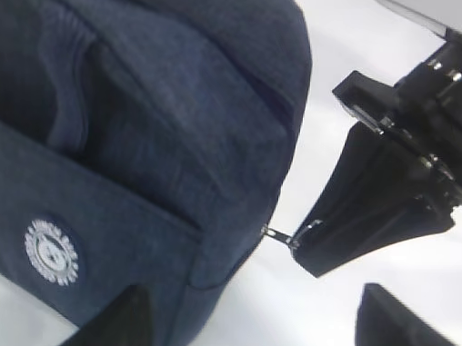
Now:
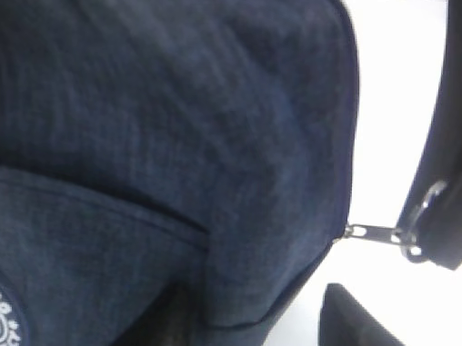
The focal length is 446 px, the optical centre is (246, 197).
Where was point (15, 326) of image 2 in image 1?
[76, 267]
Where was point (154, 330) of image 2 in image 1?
on the gripper
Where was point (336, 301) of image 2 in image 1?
on the gripper
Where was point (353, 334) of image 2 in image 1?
on the gripper
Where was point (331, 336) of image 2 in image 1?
on the gripper
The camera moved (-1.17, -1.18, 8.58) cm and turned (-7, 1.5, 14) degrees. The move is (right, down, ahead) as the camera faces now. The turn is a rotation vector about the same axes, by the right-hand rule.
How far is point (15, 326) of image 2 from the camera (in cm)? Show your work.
Match in image 1: (76, 267)
Lens distortion: small
Without the rotation = (76, 267) rotated by (7, -1.5, -14) degrees = (81, 253)
Parallax in y = 253 − 326 = -73 px
Pixels from centre = 253 − 197 = 56 px
Depth = (focal length × move down − pixels from centre × move ahead) ÷ parallax = (446 × (-1.18) − 56 × 8.58) ÷ (-73) = (-526.28 − 480.48) ÷ (-73) = -1006.76 ÷ (-73) = 13.8 cm
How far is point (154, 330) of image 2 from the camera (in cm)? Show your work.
Match in image 1: it moves with the camera, so can't triangulate
Depth ≈ 9.1 cm
